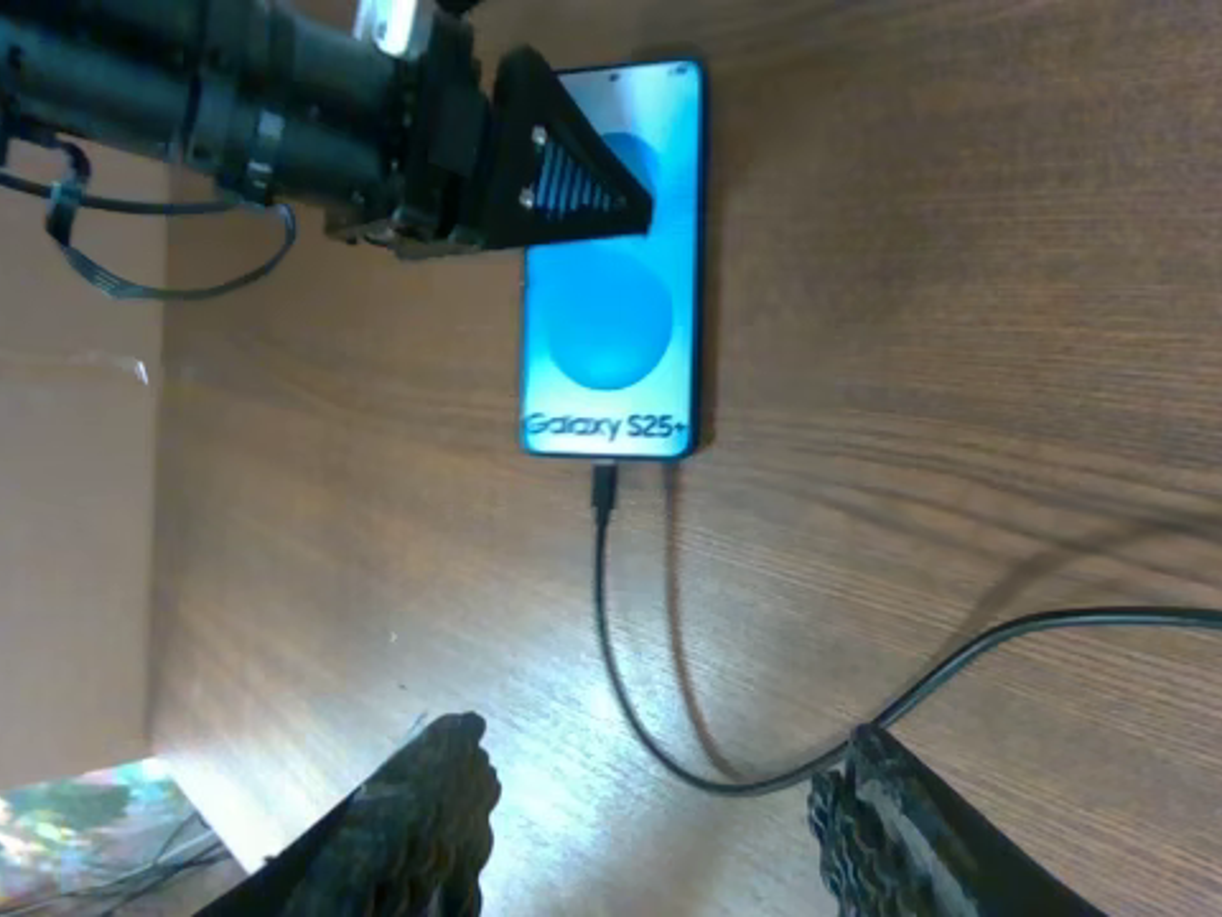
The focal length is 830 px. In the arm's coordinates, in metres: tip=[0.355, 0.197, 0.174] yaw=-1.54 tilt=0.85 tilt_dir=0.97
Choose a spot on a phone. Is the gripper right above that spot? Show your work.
Phone: pixel (612, 289)
Spot straight below the gripper: (1111, 594)
Offset right in the image ≈ -0.183 m
Offset up in the image ≈ 0.111 m
Image right, in the arm's axes = (cos(yaw), sin(yaw)) = (cos(-1.54), sin(-1.54)) = (0.031, -1.000)
Image up, in the arm's axes = (-sin(yaw), cos(yaw)) = (1.000, 0.031)
Move = offset right × image right + offset up × image up = -0.183 × (0.031, -1.000) + 0.111 × (1.000, 0.031) = (0.105, 0.186) m
Target = tip + move = (0.355, 0.197) + (0.105, 0.186) = (0.460, 0.383) m
Length of the move = √(0.105² + 0.186²) = 0.214 m
Lined up (within 0.02 m)? 0.214 ≥ 0.02, so no
